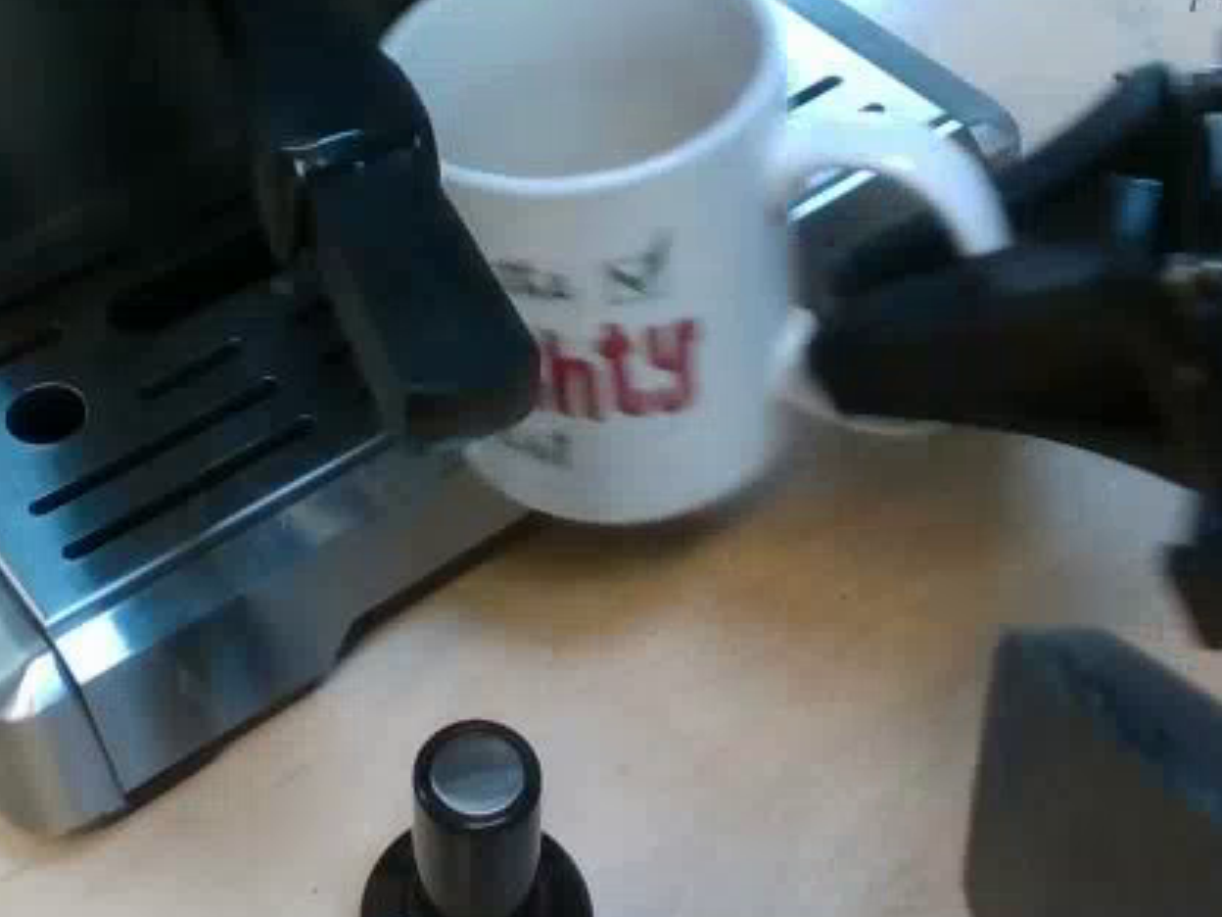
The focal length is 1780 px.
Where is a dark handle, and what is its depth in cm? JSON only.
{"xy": [351, 195], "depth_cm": 25.6}
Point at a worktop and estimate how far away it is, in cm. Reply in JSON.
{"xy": [835, 724], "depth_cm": 41.9}
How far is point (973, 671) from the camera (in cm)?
42.9
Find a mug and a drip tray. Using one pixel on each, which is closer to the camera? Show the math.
Mug: at (615, 227), depth ≈ 32.3 cm
Drip tray: at (86, 474), depth ≈ 40.0 cm
Depths: 32.3 < 40.0
Answer: mug
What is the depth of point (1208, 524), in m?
0.28
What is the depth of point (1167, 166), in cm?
31.8
